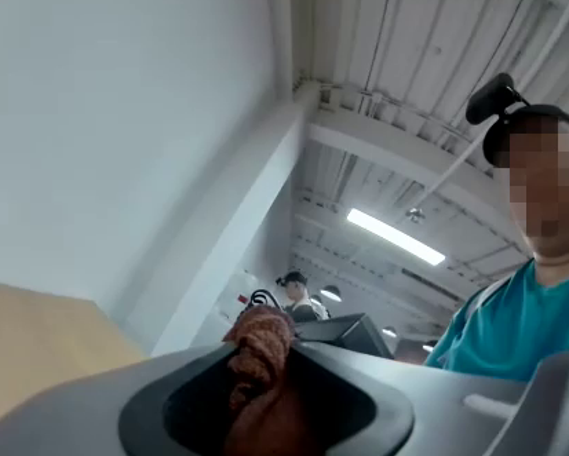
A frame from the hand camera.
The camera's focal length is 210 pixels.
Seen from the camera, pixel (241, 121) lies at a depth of 47 inches.
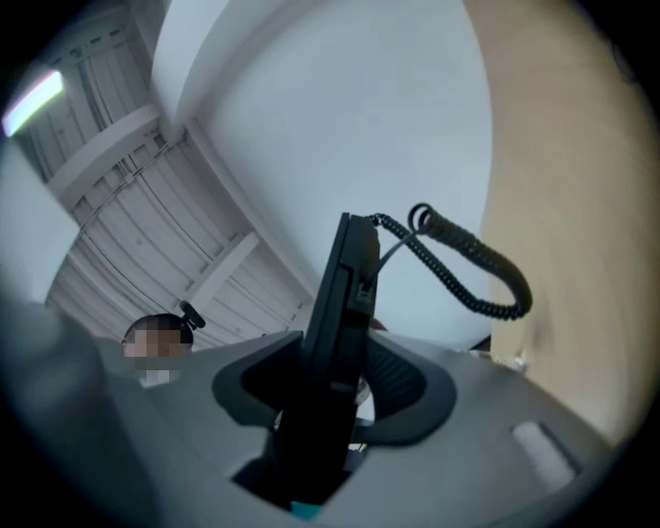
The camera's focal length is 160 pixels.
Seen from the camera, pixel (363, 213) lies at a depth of 37 inches.
